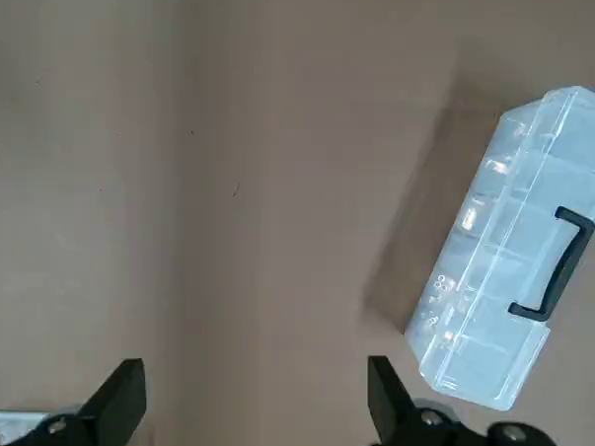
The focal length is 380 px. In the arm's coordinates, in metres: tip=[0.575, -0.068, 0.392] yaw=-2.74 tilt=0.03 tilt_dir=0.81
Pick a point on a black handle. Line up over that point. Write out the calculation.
Black handle: pixel (571, 256)
Spot straight below the gripper: (284, 228)
Offset right in the image ~ 0.322 m
Offset up in the image ~ -0.016 m
Image right, in the arm's axes = (cos(yaw), sin(yaw)) = (cos(-2.74), sin(-2.74)) = (-0.920, -0.391)
Image up, in the arm's axes = (-sin(yaw), cos(yaw)) = (0.391, -0.920)
Move = offset right * image right + offset up * image up = 0.322 * (-0.920, -0.391) + (-0.016) * (0.391, -0.920) = (-0.302, -0.111) m
Goal = tip + move = (0.575, -0.068) + (-0.302, -0.111) = (0.273, -0.179) m
Distance to move = sqrt((-0.302)**2 + (-0.111)**2) = 0.322 m
Lined up already (within 0.02 m)? 0.322 >= 0.02, so no
